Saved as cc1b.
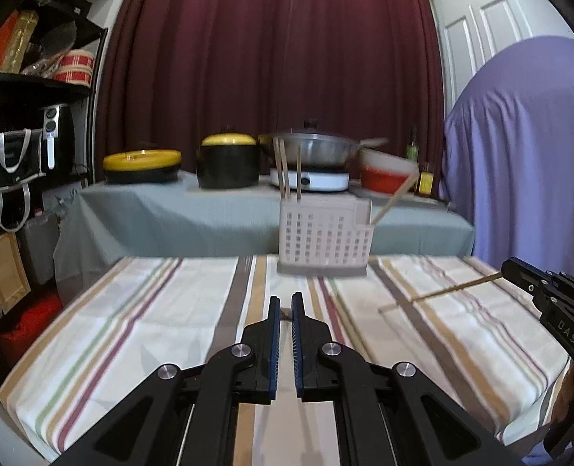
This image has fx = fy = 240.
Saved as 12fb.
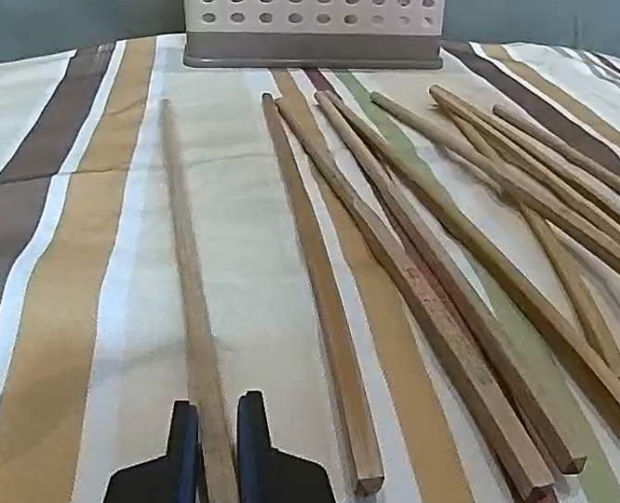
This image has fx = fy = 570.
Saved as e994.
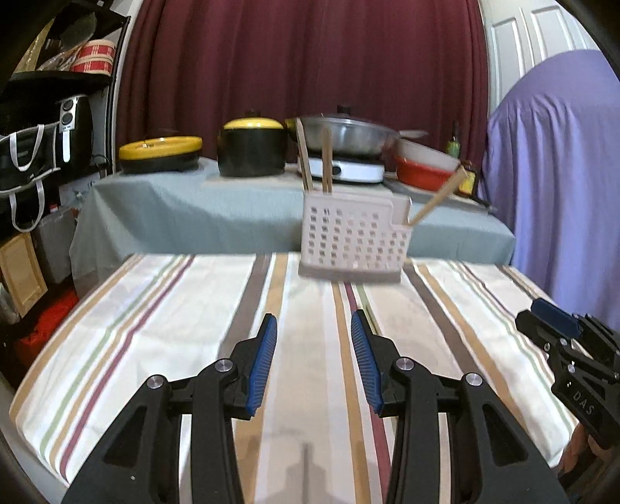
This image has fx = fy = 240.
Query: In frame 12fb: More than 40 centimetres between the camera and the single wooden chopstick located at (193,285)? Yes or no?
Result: No.
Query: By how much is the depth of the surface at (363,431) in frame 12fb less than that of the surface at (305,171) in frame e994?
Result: 19.4 centimetres.
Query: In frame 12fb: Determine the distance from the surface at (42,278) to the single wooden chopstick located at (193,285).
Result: Around 5.0 centimetres.
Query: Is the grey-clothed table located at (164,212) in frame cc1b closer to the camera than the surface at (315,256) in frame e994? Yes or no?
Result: No.
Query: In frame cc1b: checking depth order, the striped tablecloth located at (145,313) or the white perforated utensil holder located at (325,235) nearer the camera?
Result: The striped tablecloth.
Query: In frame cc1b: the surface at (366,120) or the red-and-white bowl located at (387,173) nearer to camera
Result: The red-and-white bowl located at (387,173).
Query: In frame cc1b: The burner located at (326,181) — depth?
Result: Around 65.6 centimetres.
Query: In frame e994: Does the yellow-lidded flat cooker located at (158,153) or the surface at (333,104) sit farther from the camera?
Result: The surface at (333,104).
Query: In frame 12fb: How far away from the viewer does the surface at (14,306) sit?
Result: Around 15.8 centimetres.
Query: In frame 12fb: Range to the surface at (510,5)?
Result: Around 53.6 centimetres.
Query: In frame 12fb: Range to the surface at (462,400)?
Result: Around 14.3 centimetres.
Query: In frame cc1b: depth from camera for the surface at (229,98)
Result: Around 96.4 centimetres.
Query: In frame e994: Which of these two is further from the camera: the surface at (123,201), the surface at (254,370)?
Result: The surface at (123,201).
